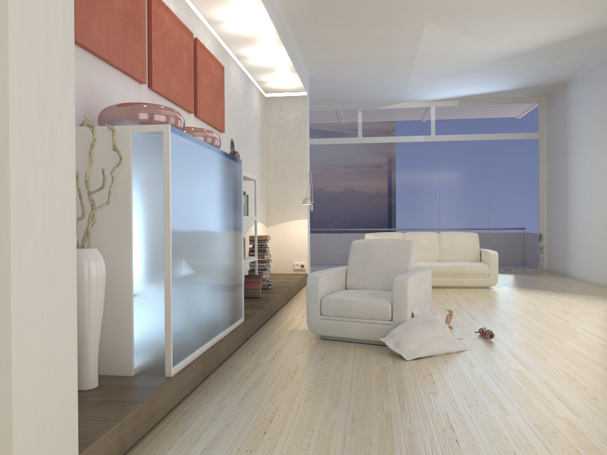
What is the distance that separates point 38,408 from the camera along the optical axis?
5.55 ft

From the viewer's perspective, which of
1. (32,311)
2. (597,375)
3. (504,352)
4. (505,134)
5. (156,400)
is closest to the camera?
(32,311)

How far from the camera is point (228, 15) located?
5.60 metres

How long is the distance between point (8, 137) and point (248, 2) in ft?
13.8

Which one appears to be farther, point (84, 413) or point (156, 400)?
point (156, 400)

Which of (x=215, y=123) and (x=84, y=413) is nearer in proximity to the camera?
(x=84, y=413)

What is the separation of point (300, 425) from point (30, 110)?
1869 millimetres

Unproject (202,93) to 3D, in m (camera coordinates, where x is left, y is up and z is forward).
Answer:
(1.06, 1.40, 5.49)

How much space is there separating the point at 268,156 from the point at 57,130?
7229 millimetres

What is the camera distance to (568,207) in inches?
379

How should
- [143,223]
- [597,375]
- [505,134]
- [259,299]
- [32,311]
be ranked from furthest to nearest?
[505,134] → [259,299] → [597,375] → [143,223] → [32,311]

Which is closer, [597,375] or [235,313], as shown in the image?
[597,375]

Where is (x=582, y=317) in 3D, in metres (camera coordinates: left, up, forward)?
(-2.93, -0.95, 5.52)

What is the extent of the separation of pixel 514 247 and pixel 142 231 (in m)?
9.64

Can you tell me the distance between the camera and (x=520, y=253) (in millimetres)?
10949

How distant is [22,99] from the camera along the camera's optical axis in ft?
5.34

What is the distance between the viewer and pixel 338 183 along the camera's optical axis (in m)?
17.2

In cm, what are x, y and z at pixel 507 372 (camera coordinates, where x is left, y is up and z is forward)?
(-137, -97, 353)

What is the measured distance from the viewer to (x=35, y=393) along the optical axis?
66.1 inches

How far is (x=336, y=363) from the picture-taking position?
3.78m

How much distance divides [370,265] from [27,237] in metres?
3.63

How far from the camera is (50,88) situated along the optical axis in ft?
5.80

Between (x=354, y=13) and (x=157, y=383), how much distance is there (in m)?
5.23
